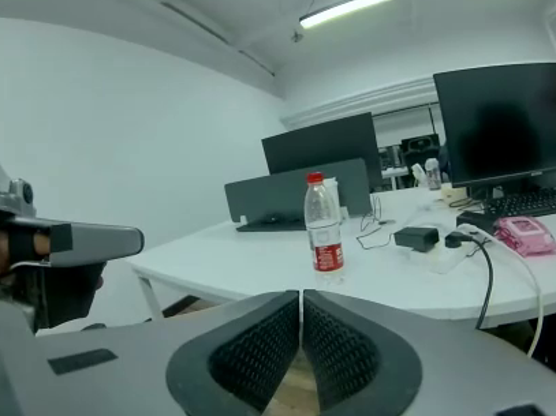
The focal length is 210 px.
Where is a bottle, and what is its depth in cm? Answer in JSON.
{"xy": [323, 228], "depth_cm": 37.7}
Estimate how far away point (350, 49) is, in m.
3.12
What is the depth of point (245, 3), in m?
2.11
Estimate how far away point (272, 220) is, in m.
1.02
